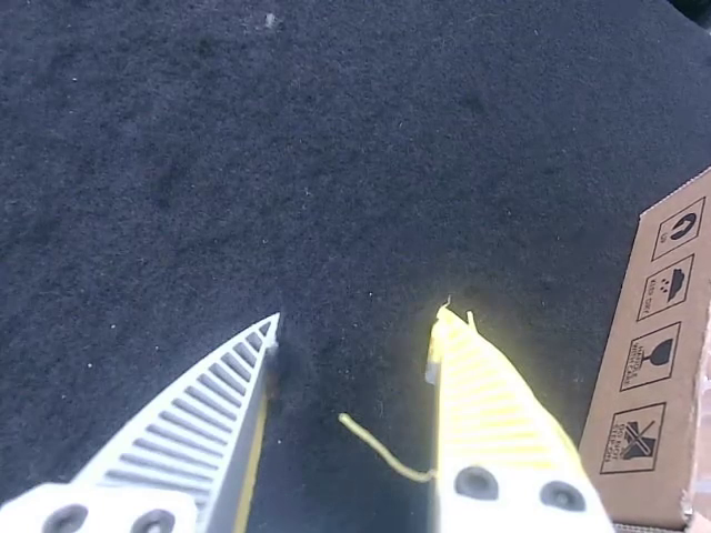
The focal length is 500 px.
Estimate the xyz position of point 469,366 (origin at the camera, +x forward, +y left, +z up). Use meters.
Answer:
(0.113, -0.028, -0.024)

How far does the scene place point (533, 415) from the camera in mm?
94

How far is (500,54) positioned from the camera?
10.27 inches

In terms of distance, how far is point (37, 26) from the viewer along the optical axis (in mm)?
206

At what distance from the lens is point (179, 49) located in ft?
0.713

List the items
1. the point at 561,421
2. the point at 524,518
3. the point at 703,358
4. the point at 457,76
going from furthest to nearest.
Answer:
the point at 457,76, the point at 561,421, the point at 703,358, the point at 524,518

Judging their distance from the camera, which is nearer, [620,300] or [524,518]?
[524,518]

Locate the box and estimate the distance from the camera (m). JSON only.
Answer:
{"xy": [666, 368], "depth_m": 0.163}

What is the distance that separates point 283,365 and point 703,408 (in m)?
0.125

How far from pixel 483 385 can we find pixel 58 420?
0.121 meters

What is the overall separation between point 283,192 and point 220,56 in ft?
0.239

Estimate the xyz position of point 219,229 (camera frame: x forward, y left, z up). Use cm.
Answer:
(18.5, 4.5, 1.1)

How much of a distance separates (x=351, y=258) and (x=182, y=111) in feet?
0.297

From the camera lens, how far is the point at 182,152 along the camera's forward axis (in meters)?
0.195

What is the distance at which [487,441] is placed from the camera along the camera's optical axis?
91 millimetres

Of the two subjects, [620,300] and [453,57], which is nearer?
[620,300]

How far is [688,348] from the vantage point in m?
0.158

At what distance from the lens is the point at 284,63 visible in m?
0.227
